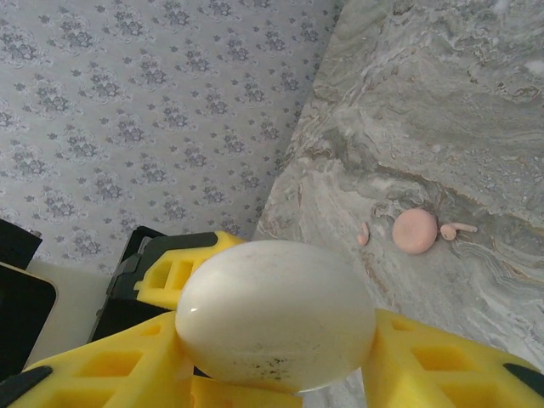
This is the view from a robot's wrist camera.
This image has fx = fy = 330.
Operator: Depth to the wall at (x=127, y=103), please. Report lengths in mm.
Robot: around 606 millimeters
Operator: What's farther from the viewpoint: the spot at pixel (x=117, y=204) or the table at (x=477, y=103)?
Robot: the spot at pixel (x=117, y=204)
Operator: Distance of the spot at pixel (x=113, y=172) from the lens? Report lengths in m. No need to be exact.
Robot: around 0.62 meters
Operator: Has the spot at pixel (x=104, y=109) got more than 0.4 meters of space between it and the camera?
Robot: yes
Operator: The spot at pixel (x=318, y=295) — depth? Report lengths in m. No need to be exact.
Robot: around 0.07 meters
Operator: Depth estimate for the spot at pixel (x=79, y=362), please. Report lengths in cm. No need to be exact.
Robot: around 7 centimeters
